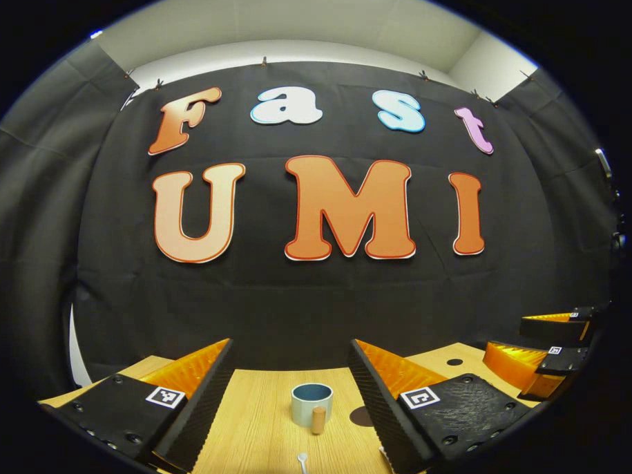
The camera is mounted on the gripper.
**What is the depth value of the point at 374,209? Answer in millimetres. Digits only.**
575

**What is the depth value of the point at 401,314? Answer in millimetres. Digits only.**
575

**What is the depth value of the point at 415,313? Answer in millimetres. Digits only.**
584

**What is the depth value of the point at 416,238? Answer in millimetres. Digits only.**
591

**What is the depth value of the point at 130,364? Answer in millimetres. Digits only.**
453

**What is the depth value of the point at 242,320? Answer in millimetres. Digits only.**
524

